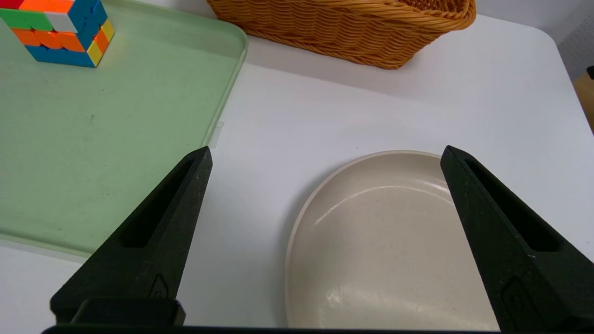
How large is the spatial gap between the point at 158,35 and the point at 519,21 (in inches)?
19.82

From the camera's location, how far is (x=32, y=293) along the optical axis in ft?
0.631

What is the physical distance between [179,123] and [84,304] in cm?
23.6

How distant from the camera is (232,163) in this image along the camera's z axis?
10.37 inches

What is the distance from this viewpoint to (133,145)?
25.8cm

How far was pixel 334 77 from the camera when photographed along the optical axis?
34.0 centimetres

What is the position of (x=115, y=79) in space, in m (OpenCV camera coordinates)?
(-0.180, -0.090, 0.293)

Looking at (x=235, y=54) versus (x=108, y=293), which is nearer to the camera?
(x=108, y=293)

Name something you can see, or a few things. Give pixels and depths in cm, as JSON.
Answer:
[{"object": "cube", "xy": [60, 29], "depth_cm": 26.3}]

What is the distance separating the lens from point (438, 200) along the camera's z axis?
262mm

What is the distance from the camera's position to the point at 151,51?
320mm

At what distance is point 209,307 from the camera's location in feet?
0.665

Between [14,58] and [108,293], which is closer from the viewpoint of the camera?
[108,293]

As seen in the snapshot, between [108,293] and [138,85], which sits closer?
[108,293]

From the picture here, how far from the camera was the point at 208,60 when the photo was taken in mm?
324

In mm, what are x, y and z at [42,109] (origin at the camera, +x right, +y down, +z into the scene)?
(-226, -54, 264)

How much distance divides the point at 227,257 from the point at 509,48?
463 mm

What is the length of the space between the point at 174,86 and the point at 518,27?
49.4 cm
